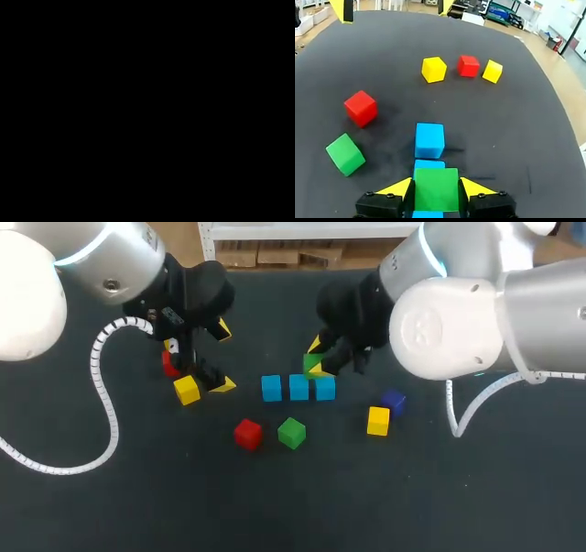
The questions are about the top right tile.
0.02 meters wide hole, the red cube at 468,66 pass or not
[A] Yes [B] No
[B] No

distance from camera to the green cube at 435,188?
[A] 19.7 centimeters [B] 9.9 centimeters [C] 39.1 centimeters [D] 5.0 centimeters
[B] 9.9 centimeters

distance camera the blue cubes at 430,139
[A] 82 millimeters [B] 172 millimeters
[B] 172 millimeters

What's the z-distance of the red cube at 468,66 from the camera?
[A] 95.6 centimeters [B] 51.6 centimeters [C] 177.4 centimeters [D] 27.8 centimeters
[D] 27.8 centimeters

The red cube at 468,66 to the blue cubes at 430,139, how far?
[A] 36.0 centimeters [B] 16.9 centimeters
[B] 16.9 centimeters

